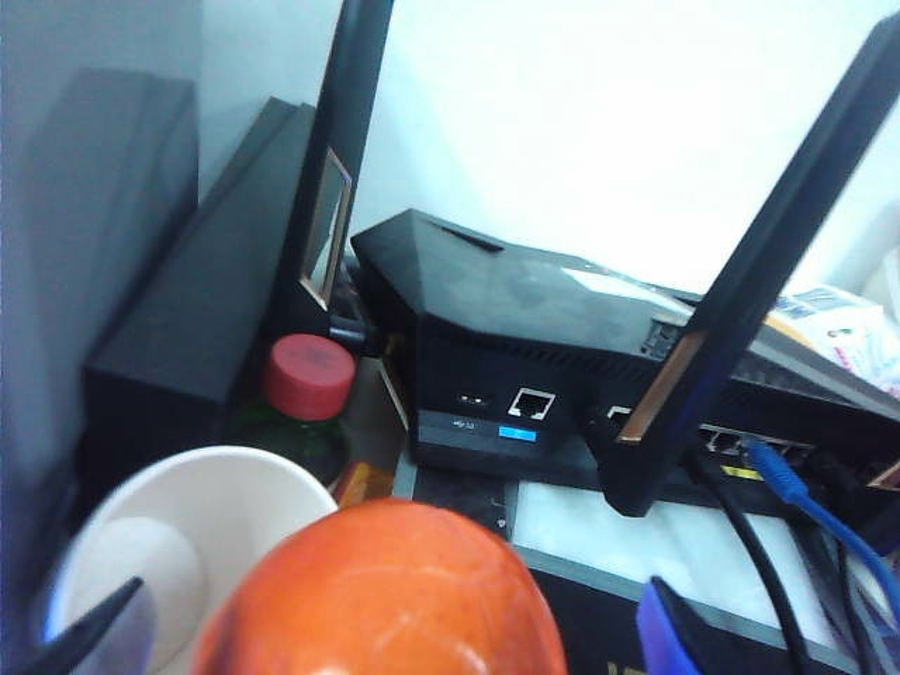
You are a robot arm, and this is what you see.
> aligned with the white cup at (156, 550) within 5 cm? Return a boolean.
False
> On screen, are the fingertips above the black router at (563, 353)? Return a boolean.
False.
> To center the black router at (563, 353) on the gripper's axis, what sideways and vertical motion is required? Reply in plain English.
The alignment correction needed for the black router at (563, 353) in the gripper frame is 4.5 cm right and 5.0 cm down.
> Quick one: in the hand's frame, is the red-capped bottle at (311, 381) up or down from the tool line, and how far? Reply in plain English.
The TCP, moving up or down in gripper coordinates to center on the red-capped bottle at (311, 381), needs to go 3.9 cm down.
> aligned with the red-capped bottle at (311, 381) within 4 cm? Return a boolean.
False
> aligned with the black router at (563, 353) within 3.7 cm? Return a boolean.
False
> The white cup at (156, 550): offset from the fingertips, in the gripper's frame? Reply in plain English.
The fingertips will meet the white cup at (156, 550) after a gripper-frame move of 6.8 cm left, 4.9 cm down and 4.6 cm forward.
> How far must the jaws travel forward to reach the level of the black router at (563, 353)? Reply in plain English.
Along where the gripper points, the separation between its tips and the black router at (563, 353) is 14.0 cm.
